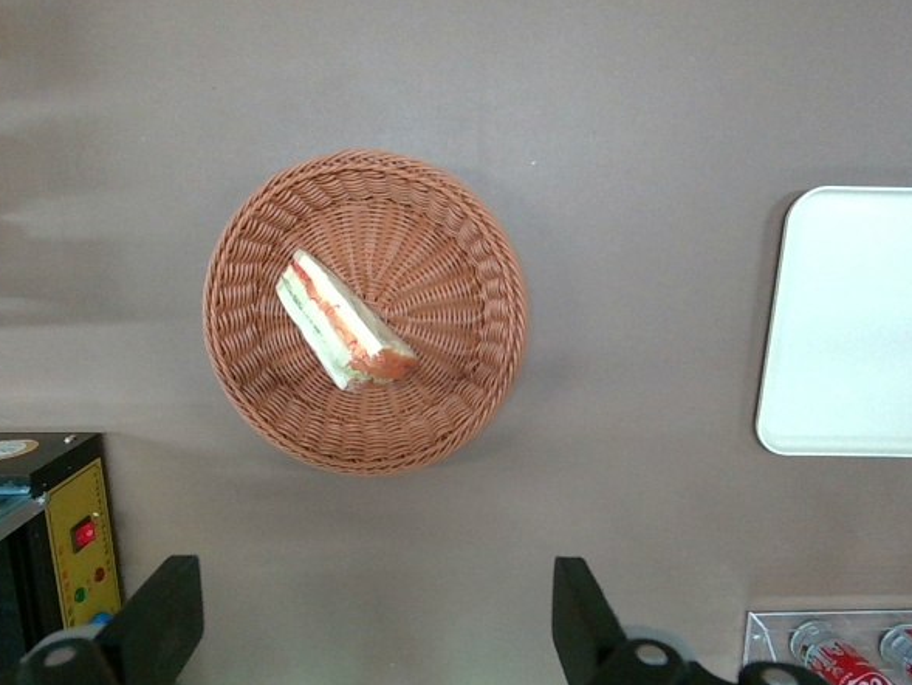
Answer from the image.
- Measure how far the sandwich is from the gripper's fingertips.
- about 33.3 centimeters
